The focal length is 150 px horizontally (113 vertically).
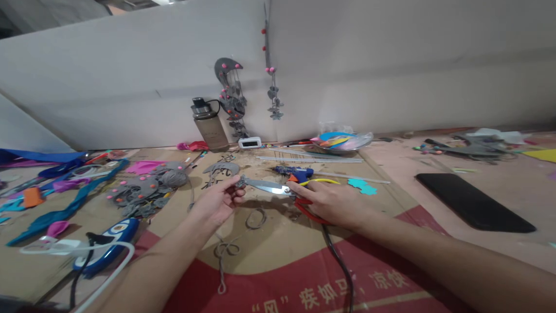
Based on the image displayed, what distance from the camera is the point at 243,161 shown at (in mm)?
501

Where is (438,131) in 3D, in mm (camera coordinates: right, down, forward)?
(588, -124, 660)

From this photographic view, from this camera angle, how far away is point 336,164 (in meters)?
0.473

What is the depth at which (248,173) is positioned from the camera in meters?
0.442

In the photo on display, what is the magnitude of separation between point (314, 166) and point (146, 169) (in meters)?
0.551

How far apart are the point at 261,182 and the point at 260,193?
0.087 meters

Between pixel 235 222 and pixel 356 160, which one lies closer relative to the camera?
pixel 235 222

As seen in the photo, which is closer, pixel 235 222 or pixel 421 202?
pixel 235 222

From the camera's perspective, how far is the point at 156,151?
593 millimetres

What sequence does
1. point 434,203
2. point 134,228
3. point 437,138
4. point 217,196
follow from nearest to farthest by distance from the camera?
point 217,196, point 134,228, point 434,203, point 437,138

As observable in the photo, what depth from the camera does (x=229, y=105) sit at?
46.2 cm

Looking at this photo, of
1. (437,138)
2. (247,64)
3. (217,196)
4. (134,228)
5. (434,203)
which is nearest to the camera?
(217,196)

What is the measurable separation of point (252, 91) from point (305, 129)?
24.2cm

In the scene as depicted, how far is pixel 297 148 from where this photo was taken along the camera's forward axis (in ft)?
1.868

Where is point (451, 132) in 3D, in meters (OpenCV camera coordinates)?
(0.607, -0.110, 0.635)

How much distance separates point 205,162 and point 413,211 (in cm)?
55.9

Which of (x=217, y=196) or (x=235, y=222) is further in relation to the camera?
(x=235, y=222)

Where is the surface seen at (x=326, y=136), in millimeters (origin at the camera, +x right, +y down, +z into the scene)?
(148, -82, 513)

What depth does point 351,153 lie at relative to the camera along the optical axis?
51.7 centimetres

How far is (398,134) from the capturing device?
0.634 m

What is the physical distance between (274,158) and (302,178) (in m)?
0.148

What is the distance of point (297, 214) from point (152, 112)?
0.744m

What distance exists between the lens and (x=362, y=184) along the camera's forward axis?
0.398m
